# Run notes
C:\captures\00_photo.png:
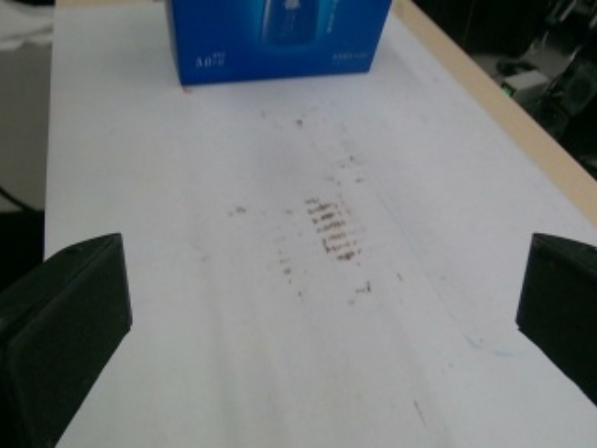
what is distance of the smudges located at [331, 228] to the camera 36.8 centimetres
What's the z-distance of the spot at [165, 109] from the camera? 44.0 centimetres
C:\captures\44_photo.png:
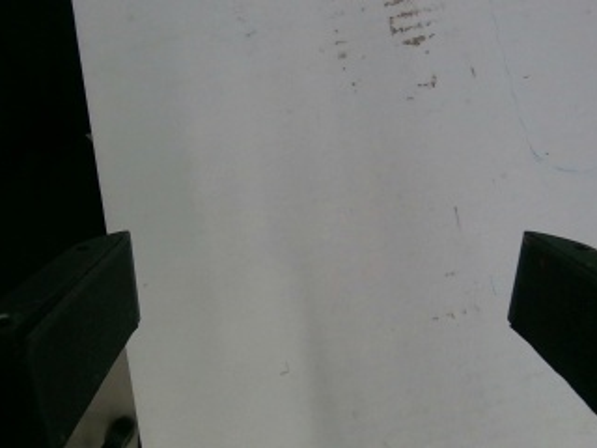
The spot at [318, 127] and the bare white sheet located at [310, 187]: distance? 4.3 centimetres
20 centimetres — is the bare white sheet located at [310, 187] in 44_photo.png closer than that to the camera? nope
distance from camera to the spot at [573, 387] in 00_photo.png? 30.6 centimetres
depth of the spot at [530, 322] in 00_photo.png 9.2 centimetres
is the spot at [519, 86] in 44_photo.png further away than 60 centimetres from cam nope
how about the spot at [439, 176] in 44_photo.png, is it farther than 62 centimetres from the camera nope
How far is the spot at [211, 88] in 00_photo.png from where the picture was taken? 47.4 centimetres
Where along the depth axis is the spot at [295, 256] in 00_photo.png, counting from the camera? 34.5 centimetres
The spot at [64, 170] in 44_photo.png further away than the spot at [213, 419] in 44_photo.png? yep
